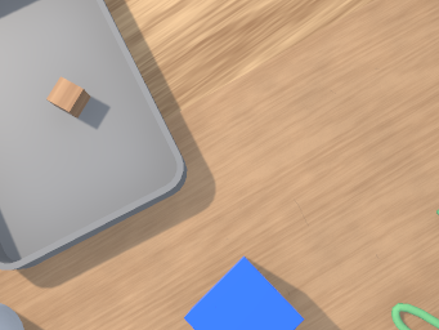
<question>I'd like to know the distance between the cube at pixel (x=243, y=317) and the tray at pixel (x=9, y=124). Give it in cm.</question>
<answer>approximately 22.5 cm</answer>
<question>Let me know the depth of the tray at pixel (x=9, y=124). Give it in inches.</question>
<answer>approximately 16.7 in</answer>
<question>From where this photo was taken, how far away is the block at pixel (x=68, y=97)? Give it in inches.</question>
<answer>approximately 15.9 in</answer>
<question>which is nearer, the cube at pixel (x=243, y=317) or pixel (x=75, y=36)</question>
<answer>the cube at pixel (x=243, y=317)</answer>
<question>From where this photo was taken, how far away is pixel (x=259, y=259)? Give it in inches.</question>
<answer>approximately 16.0 in</answer>
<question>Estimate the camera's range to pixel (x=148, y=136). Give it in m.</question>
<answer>approximately 0.418 m</answer>
